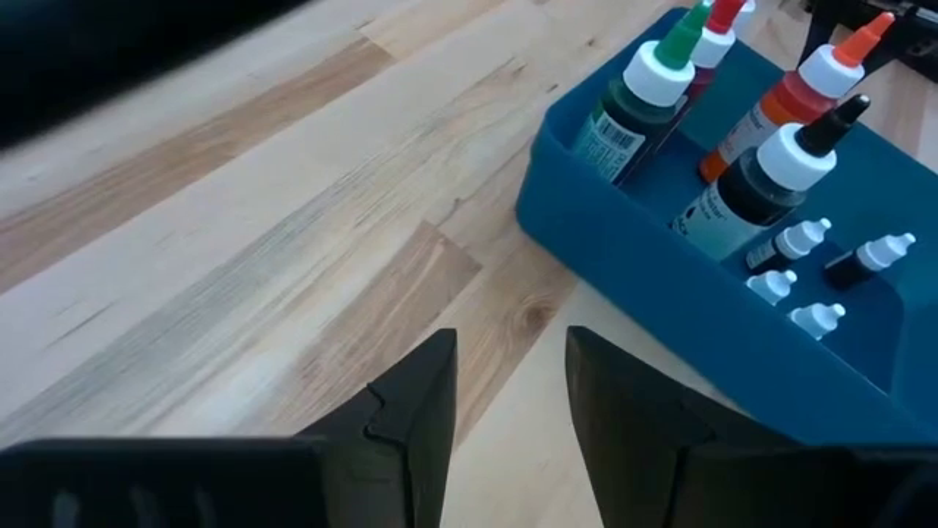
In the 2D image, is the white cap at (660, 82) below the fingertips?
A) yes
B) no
B)
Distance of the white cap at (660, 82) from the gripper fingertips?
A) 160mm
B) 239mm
A)
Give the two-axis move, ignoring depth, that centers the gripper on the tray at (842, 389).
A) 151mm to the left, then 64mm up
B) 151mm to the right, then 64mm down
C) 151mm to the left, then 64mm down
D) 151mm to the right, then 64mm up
B)
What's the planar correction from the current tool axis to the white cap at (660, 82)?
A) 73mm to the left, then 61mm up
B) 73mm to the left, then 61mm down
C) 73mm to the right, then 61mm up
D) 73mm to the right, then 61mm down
C)
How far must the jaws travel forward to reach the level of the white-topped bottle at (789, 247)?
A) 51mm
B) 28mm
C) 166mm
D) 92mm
C)
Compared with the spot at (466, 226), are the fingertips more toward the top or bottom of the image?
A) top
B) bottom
B)
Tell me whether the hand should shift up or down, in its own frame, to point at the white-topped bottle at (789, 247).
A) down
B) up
A)
